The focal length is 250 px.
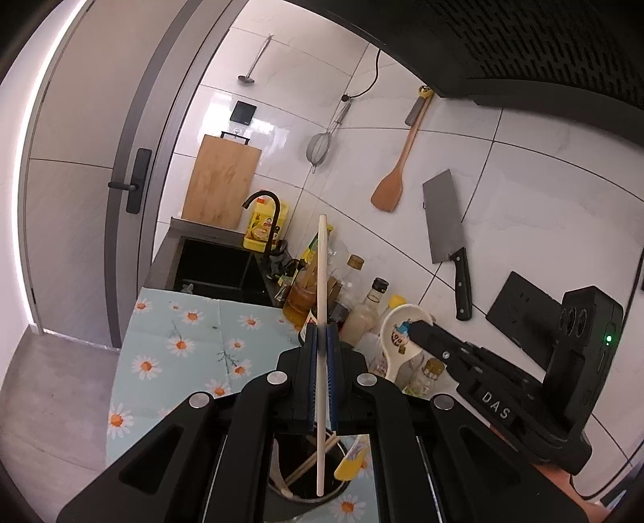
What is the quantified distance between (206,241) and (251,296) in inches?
11.48

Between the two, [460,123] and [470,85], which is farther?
[460,123]

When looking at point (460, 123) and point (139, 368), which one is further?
point (460, 123)

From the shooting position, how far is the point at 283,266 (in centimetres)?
90.6

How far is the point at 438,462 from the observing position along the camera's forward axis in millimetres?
49

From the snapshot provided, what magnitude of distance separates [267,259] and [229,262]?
17.5 centimetres

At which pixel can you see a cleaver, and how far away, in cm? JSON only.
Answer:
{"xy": [447, 229], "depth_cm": 42.3}

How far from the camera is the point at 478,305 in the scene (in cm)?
35.7

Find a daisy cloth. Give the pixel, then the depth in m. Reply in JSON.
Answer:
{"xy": [188, 342], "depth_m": 0.455}

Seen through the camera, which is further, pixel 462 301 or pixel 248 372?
pixel 248 372

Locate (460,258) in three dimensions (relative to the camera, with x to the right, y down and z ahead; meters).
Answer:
(0.235, -0.018, 0.384)

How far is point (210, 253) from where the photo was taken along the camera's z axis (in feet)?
3.134

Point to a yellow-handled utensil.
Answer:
(351,462)

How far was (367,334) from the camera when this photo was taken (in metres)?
0.505

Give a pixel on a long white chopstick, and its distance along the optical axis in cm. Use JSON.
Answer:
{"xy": [322, 281], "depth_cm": 12.9}

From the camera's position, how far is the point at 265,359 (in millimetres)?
515

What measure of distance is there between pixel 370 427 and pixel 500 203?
0.432 metres

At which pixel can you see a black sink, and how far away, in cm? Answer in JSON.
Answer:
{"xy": [217, 262], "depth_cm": 98.3}

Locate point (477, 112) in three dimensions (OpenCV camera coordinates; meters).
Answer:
(0.329, -0.336, 0.376)

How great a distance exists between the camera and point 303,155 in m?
1.009

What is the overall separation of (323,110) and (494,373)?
111.6 centimetres

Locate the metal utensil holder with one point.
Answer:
(310,488)

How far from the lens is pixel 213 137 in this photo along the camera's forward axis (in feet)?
2.648
